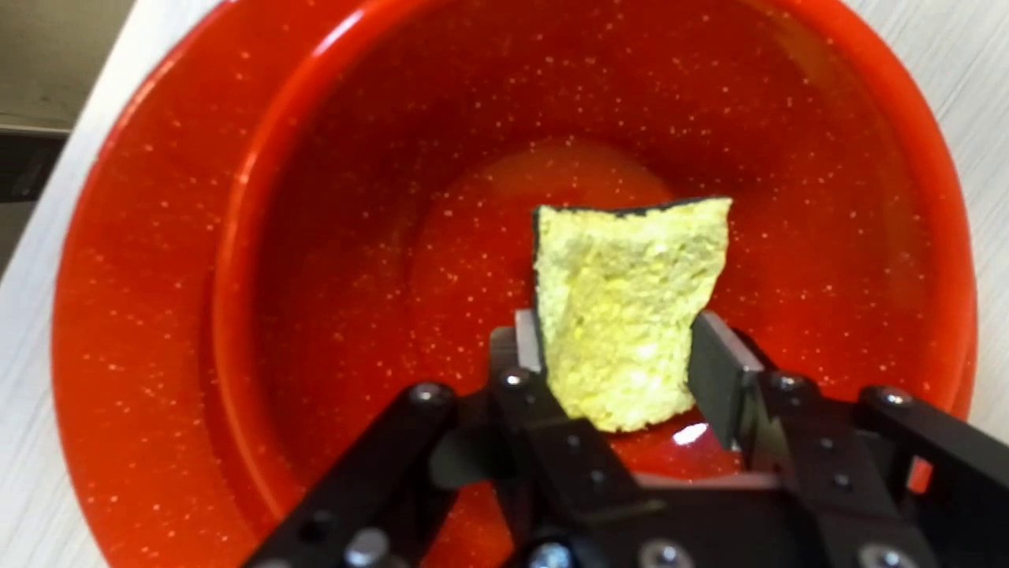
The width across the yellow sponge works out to 4.5 cm.
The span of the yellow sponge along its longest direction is 6.4 cm.
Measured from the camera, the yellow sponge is 15.3 cm away.
